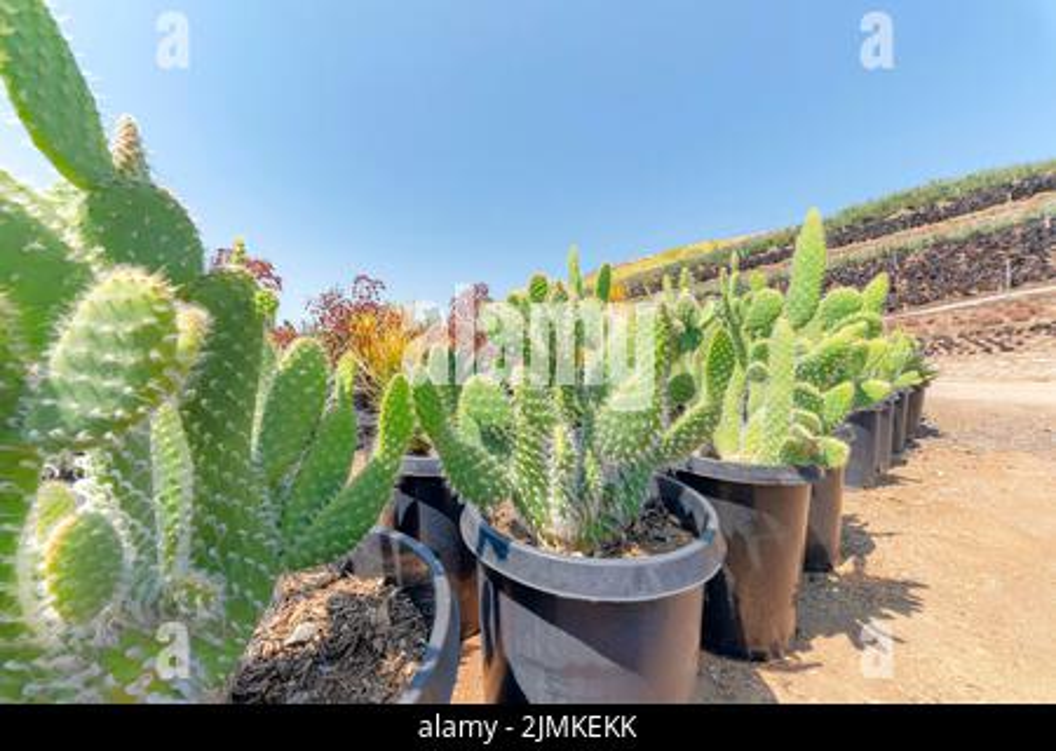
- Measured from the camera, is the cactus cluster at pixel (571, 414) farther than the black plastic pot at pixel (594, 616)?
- Yes.
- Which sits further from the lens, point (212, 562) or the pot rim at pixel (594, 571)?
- The pot rim at pixel (594, 571).
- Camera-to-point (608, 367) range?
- 1086 mm.
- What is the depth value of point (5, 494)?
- 523 mm.
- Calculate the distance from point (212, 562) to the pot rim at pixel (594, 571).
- 523 mm.
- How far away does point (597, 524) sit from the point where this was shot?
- 1091 mm.
